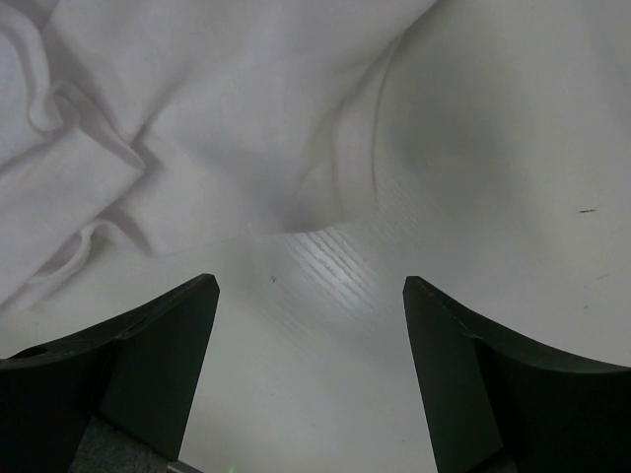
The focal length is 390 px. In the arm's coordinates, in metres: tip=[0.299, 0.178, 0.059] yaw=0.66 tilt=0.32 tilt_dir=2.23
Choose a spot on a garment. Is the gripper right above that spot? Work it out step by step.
Garment: pixel (191, 123)
Where the gripper would land: (312, 221)
Gap right in the picture ≈ -0.051 m
Gap up in the picture ≈ 0.048 m
Picture right, in the arm's axes = (cos(yaw), sin(yaw)) = (cos(0.66), sin(0.66)) = (0.790, 0.613)
Picture up, in the arm's axes = (-sin(yaw), cos(yaw)) = (-0.613, 0.790)
Move = gap right × picture right + gap up × picture up = -0.051 × (0.790, 0.613) + 0.048 × (-0.613, 0.790) = (-0.070, 0.007) m
Goal = tip + move = (0.299, 0.178) + (-0.070, 0.007) = (0.229, 0.185) m
Length of the move = √((-0.070)² + 0.007²) = 0.070 m
Lined up (within 0.02 m)? 0.070 ≥ 0.02, so no
